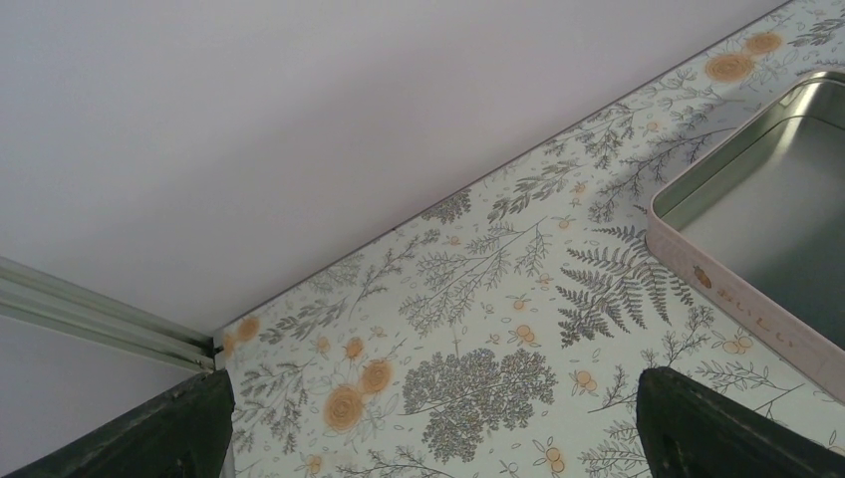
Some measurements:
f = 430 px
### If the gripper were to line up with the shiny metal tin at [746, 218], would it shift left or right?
right

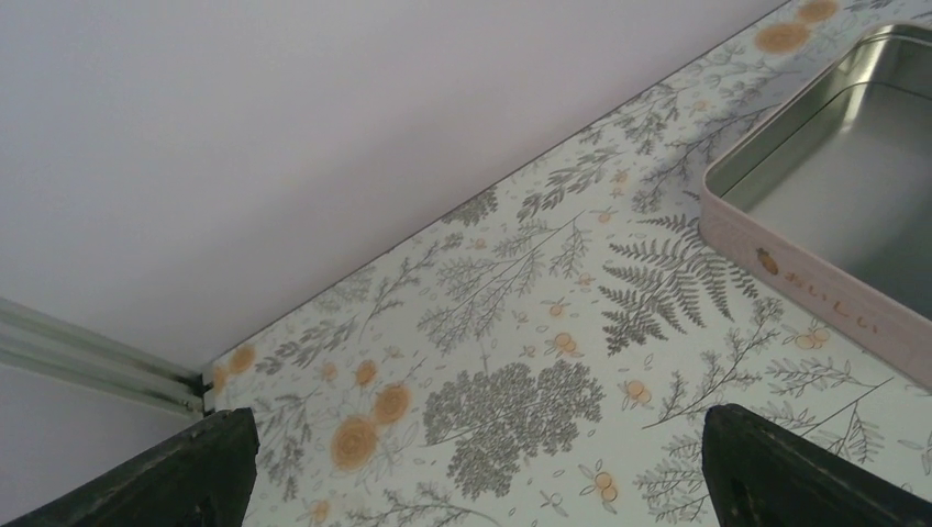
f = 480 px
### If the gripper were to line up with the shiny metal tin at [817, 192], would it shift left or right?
right

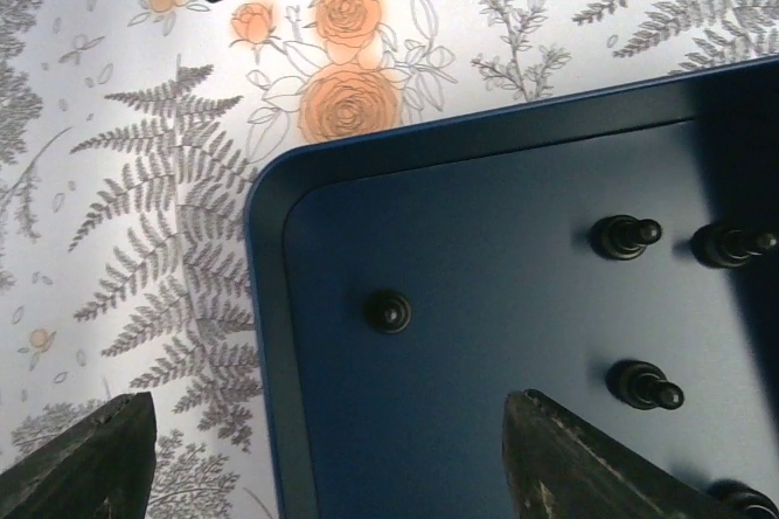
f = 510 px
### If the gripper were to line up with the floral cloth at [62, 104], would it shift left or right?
left

